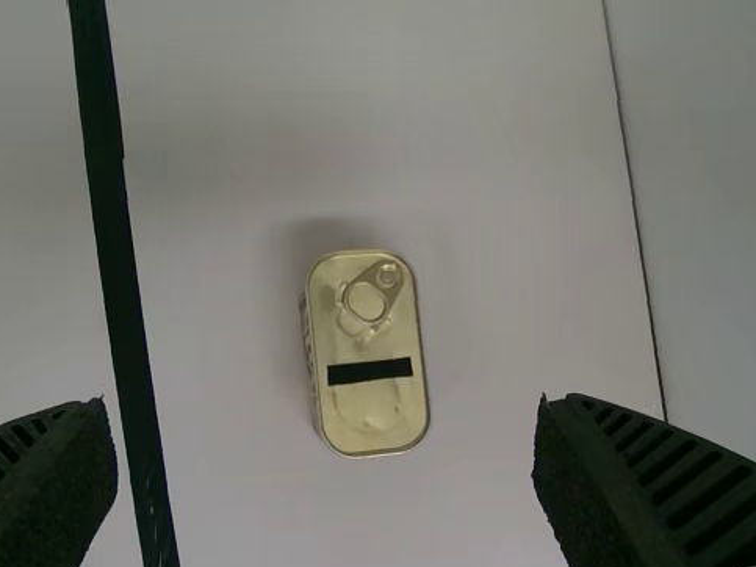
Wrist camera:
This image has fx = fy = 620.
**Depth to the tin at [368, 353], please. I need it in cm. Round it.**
30

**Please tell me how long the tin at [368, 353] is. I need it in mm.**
101

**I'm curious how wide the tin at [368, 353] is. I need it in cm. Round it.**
6

